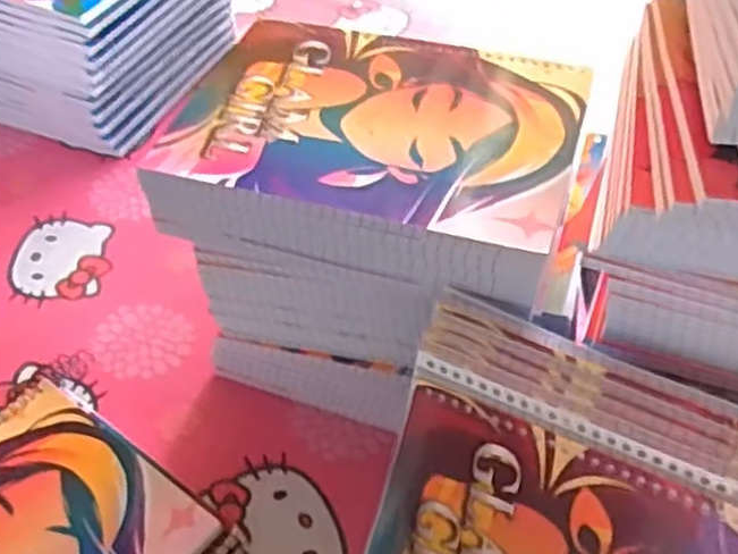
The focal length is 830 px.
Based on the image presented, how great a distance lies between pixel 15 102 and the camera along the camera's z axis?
2.226 feet

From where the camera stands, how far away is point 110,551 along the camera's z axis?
41.1 cm

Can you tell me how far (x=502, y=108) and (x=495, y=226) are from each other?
86 millimetres

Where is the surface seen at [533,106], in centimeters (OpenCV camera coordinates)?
(8.3, -8.6, 43.1)

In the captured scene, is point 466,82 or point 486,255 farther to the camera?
point 466,82

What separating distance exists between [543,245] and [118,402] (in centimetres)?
28.8

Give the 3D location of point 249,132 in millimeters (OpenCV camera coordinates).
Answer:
(-60, -72, 420)

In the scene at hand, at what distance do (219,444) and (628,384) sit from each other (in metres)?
0.244

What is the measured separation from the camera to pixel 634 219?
1.092 feet

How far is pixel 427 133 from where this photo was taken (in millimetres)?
417

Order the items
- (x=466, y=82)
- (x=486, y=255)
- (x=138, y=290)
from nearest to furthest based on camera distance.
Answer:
(x=486, y=255), (x=466, y=82), (x=138, y=290)

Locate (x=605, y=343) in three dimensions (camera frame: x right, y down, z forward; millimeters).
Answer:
(107, 31, 383)

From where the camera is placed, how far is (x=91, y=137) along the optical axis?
66.8 cm

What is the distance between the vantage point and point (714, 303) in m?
0.353

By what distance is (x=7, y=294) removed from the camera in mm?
570

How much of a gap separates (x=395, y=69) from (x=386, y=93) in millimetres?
21

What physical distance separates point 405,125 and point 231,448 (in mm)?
213

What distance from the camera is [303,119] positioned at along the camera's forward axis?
42.6cm

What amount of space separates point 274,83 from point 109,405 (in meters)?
0.221

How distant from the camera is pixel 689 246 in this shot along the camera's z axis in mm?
333

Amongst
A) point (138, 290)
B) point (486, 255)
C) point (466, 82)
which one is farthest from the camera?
point (138, 290)

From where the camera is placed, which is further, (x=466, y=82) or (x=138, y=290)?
(x=138, y=290)
